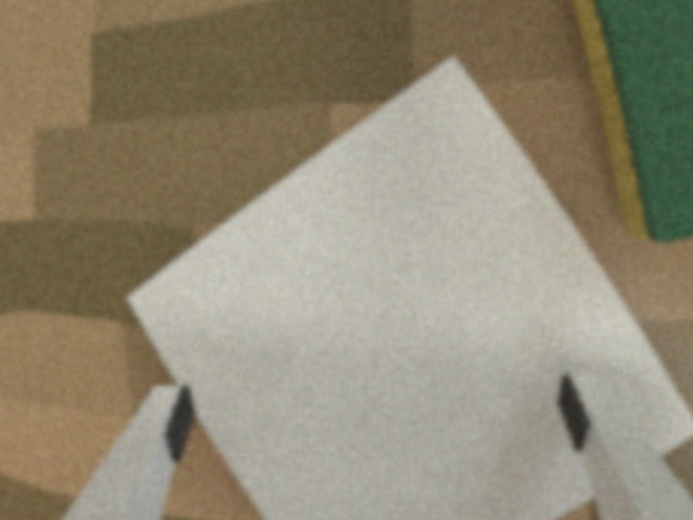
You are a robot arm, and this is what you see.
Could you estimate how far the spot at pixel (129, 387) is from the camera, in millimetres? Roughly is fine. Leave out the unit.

174

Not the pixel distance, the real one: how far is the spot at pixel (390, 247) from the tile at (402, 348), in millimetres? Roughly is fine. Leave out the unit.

23

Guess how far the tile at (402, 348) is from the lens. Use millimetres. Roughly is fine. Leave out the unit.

144

